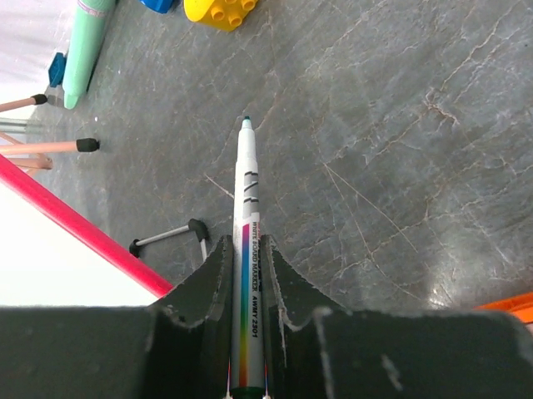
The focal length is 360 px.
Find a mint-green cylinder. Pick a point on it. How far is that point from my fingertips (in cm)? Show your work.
Where the fingertips would meet: at (248, 242), depth ~ 14.9 cm
Mint-green cylinder: at (82, 70), depth ~ 48.8 cm
Forward = object depth - fingertip depth = 48.8 - 14.9 = 33.9 cm
Right of the fingertips ~ -22.9 cm
Down from the fingertips ~ -19.6 cm
Total distance = sqrt(forward**2 + right**2 + down**2) = sqrt(33.9**2 + (-22.9)**2 + (-19.6)**2) = 45.4 cm
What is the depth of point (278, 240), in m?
0.26
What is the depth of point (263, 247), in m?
0.13
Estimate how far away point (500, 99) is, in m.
0.15
